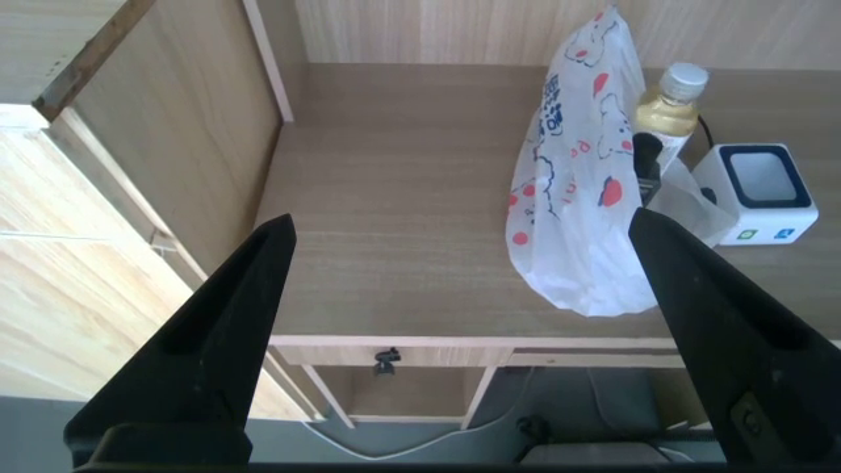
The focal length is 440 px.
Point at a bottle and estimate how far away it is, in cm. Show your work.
Pixel: (666, 111)
Edges: (643, 94), (694, 129)
Size in the image = √((694 − 643)² + (129 − 94)²) = 62 px
Real size ≈ 6.2 cm
Depth = focal length × real size ÷ size in the image = 440 × 6.2 ÷ 62 = 44.0 cm
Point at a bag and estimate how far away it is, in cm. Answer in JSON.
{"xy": [573, 201], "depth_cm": 44.1}
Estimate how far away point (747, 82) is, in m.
0.703
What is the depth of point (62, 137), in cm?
29.2
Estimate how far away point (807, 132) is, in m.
0.642
